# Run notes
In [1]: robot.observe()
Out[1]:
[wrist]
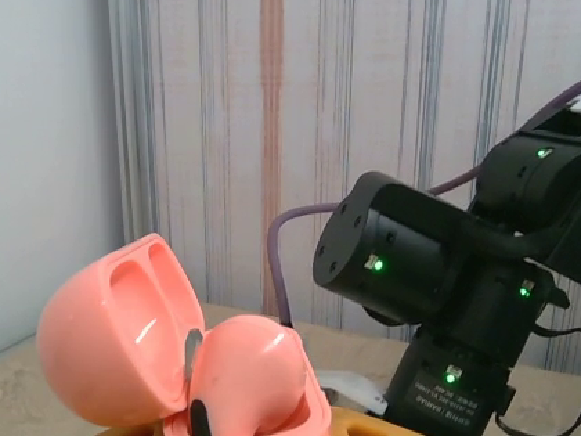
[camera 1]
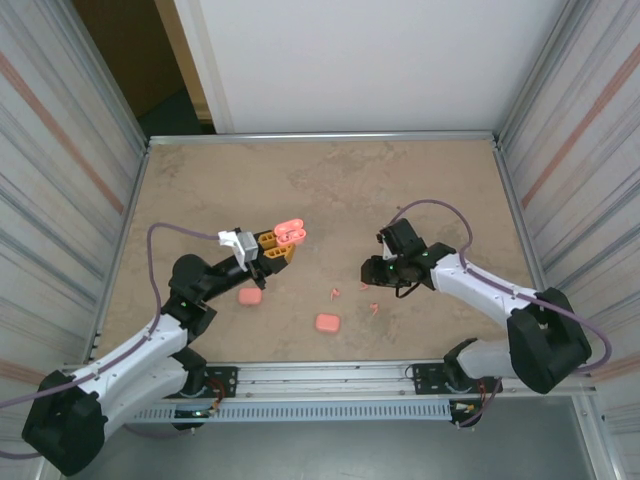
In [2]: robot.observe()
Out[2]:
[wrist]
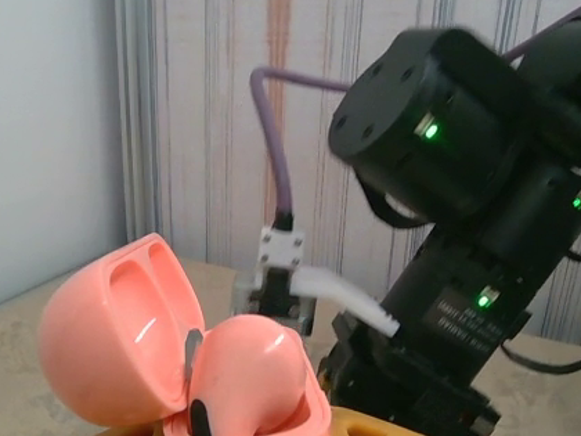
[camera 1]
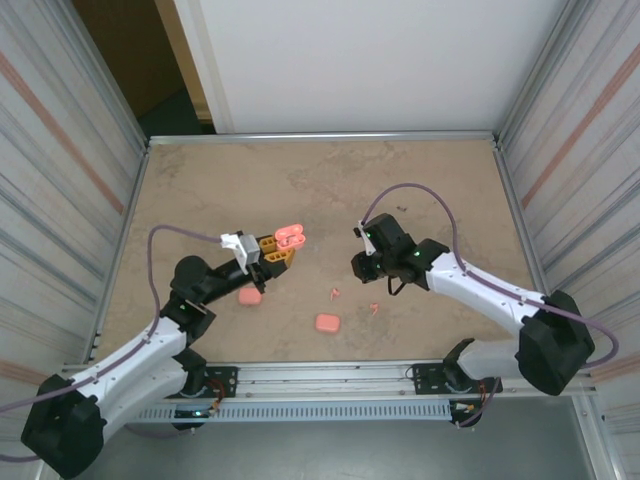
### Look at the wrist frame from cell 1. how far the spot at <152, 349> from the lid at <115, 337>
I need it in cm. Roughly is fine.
The actual distance between the spot at <152, 349> and the lid at <115, 337> is close to 1 cm.

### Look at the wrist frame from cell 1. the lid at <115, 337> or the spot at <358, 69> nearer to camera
Looking at the lid at <115, 337> and the spot at <358, 69>, the camera sits closer to the lid at <115, 337>.

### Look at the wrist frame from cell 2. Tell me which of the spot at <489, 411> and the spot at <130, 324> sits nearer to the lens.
Of the two, the spot at <489, 411> and the spot at <130, 324>, the one nearest the camera is the spot at <130, 324>.

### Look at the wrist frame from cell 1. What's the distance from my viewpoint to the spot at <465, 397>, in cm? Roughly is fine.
The estimated depth of the spot at <465, 397> from the camera is 29 cm.

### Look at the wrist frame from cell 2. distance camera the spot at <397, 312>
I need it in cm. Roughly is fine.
The camera sees the spot at <397, 312> at a depth of 26 cm.

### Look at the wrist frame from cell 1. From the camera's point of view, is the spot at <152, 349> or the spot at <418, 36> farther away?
Depth comparison of the spot at <418, 36> and the spot at <152, 349>: the farther is the spot at <418, 36>.

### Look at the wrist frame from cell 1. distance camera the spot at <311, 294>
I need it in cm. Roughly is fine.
Measured from the camera, the spot at <311, 294> is 85 cm away.

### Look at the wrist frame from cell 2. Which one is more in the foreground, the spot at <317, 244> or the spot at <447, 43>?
Between the spot at <317, 244> and the spot at <447, 43>, the one that comes first in depth is the spot at <447, 43>.

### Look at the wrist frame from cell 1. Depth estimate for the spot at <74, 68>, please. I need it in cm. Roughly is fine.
The spot at <74, 68> lies at roughly 85 cm from the camera.

